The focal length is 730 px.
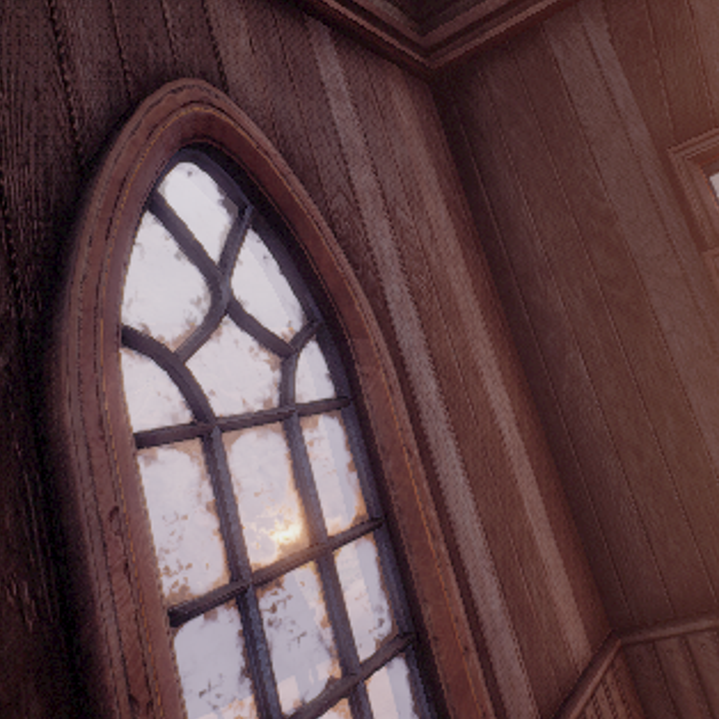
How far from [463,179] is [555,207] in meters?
0.55

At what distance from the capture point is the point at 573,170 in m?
3.44

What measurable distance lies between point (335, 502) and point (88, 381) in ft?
91.3

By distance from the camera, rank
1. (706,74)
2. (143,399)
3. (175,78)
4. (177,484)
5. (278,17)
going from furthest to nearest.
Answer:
(143,399), (177,484), (706,74), (278,17), (175,78)

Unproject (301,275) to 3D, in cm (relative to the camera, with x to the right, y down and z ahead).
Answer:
(-18, -28, 242)

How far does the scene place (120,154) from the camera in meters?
1.84

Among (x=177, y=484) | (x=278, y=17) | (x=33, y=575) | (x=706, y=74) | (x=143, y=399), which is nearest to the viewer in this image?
(x=33, y=575)

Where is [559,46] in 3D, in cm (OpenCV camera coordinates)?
(102, -159, 343)

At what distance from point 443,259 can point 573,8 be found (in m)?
1.50

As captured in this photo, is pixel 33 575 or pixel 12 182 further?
pixel 12 182

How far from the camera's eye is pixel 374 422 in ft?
7.92

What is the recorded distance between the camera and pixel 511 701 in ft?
8.72

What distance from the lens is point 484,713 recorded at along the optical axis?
2.36 metres

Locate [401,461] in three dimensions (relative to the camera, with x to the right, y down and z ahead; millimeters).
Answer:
(152, 304, 2427)

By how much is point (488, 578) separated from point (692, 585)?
1135 millimetres

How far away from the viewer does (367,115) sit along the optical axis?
10.3ft

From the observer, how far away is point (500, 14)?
3542 millimetres

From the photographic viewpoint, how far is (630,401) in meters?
3.37

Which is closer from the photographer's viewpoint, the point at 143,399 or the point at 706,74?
the point at 706,74

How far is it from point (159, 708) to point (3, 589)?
1.16 ft

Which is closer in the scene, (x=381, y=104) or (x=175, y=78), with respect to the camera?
(x=175, y=78)

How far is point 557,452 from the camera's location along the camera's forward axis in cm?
359

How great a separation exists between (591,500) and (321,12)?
254 centimetres
